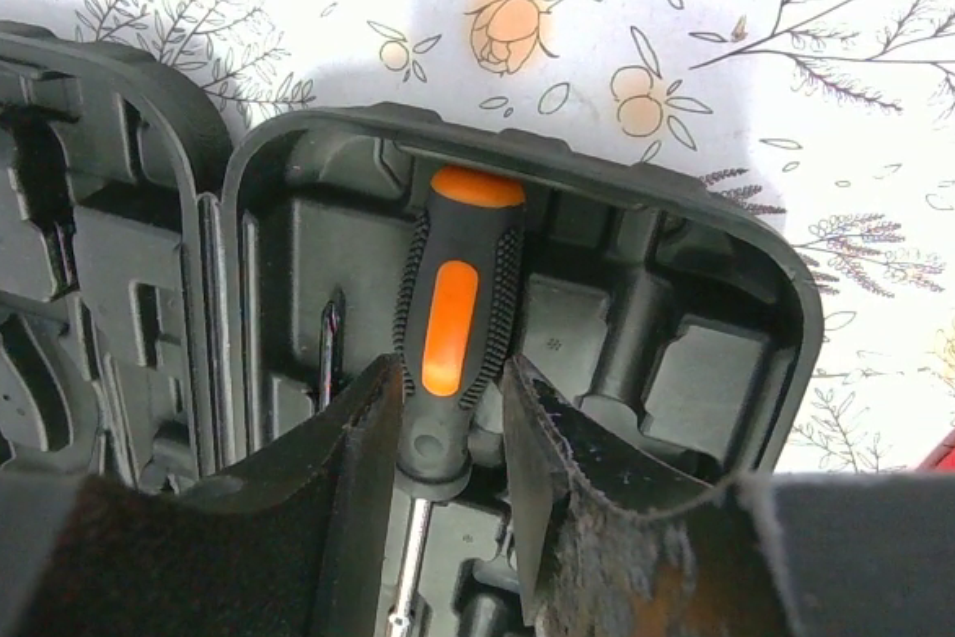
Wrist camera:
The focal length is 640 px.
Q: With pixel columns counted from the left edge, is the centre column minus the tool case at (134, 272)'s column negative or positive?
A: positive
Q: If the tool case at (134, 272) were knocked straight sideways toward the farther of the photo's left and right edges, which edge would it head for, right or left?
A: right
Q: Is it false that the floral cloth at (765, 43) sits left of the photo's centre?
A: yes
